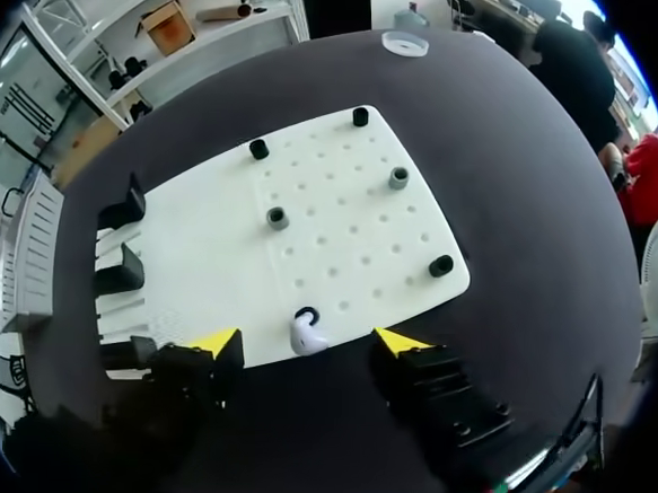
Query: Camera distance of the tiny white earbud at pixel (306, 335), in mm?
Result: The depth is 97mm.
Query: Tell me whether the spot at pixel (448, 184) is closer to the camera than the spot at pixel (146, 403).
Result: No
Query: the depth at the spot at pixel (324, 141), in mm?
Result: 166mm.
